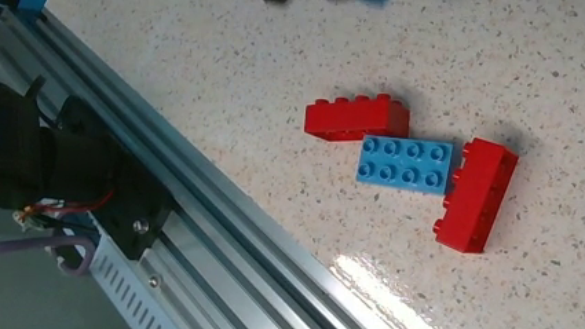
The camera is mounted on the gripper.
Left or right: in which direction does the light blue eight-stud brick @ x=406, y=164 need to move to be horizontally centred, with the camera kept still?
Options: left | right
left

For grasp planning: is the width of the light blue eight-stud brick @ x=406, y=164 more than 10 millimeters?
Options: Yes | No
Yes

how far and which way, in camera directions (left/right, up/down, forward/back), is the light blue eight-stud brick @ x=406, y=164 from the red brick @ x=355, y=116?
Options: right: 32 millimeters, up: 32 millimeters, back: 9 millimeters | left: 32 millimeters, down: 32 millimeters, back: 9 millimeters | left: 32 millimeters, up: 32 millimeters, back: 9 millimeters | right: 32 millimeters, down: 32 millimeters, back: 9 millimeters
right: 32 millimeters, down: 32 millimeters, back: 9 millimeters

